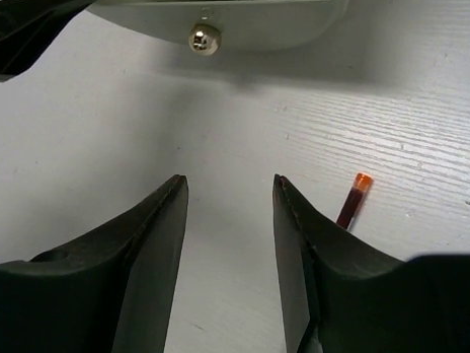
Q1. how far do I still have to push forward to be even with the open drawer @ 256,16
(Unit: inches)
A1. 5.0 inches

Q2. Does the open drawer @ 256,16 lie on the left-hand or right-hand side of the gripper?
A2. right

